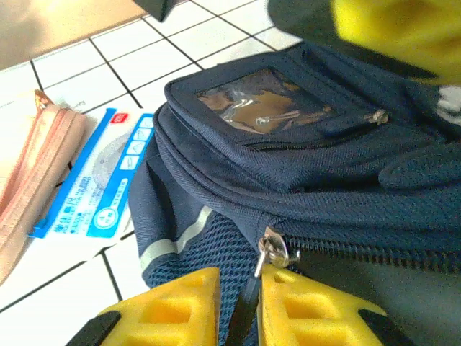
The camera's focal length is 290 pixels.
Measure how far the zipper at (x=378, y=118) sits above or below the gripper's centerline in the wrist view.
In end-effector coordinates, the vertical delta from the gripper's pointing axis to the zipper at (x=378, y=118) is 0.8in up.

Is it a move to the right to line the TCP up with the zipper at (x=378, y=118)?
Yep.

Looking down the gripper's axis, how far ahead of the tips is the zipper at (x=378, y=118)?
Counting only the direction the gripper points, the zipper at (x=378, y=118) is ahead of the jaw tips by 5.0in.

